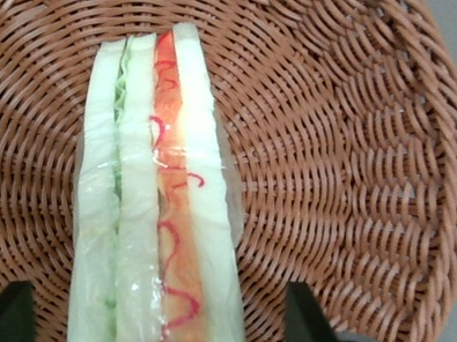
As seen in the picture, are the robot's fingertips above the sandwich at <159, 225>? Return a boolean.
false
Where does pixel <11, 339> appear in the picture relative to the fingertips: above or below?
below
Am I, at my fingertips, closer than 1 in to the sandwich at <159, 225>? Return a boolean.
false
